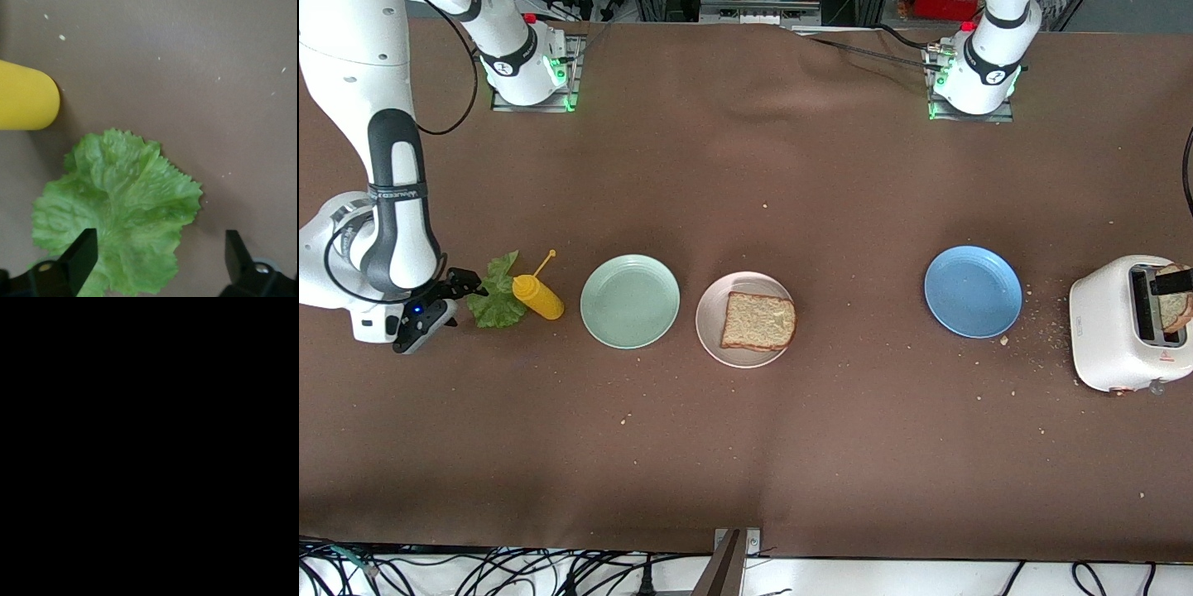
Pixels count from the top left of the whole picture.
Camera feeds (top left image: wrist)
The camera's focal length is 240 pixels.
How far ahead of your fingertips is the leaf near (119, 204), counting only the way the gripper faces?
0.012 m.
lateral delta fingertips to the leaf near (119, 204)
Left: 0.033 m.
